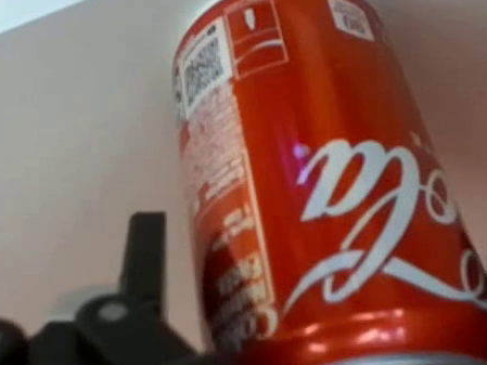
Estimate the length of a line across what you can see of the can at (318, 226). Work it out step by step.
True span ~ 5.4 cm
Opposite edges: (195, 273), (445, 178)
Span in the image = sqrt((445 - 195)**2 + (273 - 178)**2) = 267 px
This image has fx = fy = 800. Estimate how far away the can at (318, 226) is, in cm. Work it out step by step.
Depth = focal length * true span / span in the image = 800 * 5.4 / 267 = 16.2 cm
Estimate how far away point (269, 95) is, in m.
0.166
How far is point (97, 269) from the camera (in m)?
0.274
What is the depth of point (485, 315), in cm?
13.9
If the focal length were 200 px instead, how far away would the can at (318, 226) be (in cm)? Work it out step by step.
Depth = focal length * true span / span in the image = 200 * 5.4 / 267 = 4.0 cm
